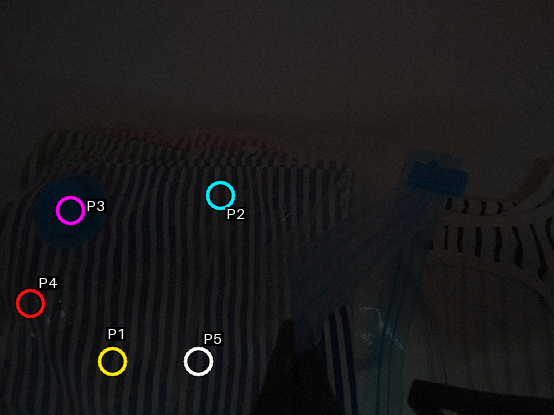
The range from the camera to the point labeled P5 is 178 millimetres.
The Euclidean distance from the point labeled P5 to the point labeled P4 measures 129 millimetres.
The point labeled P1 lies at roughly 174 millimetres from the camera.
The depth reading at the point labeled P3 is 169 millimetres.
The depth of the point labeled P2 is 196 millimetres.
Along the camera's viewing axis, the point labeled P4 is 183 millimetres out.
